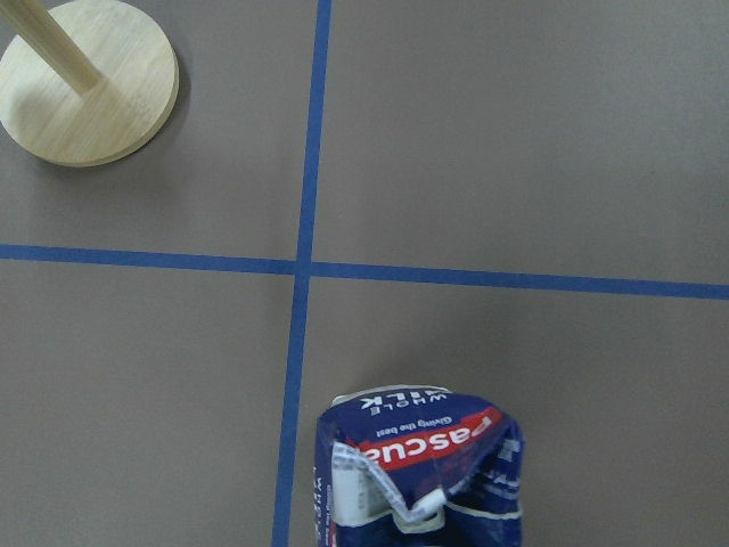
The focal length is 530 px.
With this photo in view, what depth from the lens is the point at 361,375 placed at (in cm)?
33.9

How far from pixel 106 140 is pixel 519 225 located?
0.28 m

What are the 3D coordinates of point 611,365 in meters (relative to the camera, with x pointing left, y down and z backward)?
(-0.158, 0.057, -0.340)

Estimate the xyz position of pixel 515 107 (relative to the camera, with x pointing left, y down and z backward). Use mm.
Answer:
(-106, -119, -374)

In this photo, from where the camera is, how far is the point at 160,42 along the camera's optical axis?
37.2 cm

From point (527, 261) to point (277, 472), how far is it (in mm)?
211

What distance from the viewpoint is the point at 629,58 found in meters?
0.38

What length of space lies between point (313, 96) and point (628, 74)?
226mm

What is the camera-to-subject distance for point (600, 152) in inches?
14.48

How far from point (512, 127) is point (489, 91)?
0.03m

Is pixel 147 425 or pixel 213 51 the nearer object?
pixel 147 425

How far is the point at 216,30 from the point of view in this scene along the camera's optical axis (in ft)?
1.27

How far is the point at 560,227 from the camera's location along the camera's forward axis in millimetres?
358

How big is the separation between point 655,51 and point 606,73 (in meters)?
0.04

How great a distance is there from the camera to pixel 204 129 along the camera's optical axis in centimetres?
37.1

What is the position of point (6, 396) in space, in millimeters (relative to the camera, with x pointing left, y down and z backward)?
(229, 76, -337)

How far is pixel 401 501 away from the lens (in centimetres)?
13.7

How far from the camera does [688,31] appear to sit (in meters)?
0.39

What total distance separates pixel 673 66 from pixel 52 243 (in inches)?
17.79

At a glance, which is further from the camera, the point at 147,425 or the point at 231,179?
the point at 231,179

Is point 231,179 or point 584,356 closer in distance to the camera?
point 584,356
